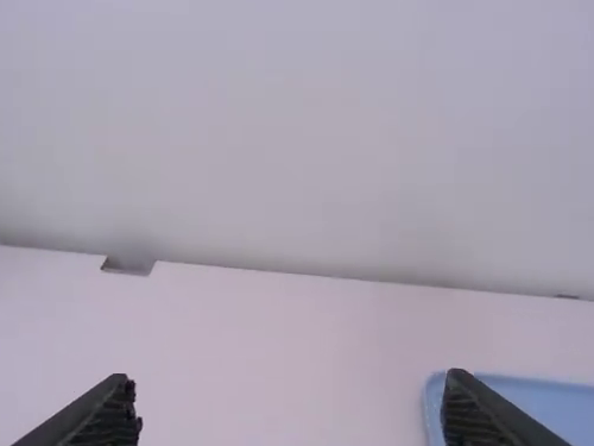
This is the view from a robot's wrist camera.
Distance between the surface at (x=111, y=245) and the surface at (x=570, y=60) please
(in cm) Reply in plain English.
I'd say 57.7 cm.

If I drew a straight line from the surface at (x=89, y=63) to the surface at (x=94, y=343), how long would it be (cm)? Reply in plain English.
About 29.9 cm, straight-line.

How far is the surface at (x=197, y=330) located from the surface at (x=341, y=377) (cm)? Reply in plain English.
I'd say 16.7 cm.

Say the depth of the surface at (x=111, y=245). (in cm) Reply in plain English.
Roughly 63.0 cm.

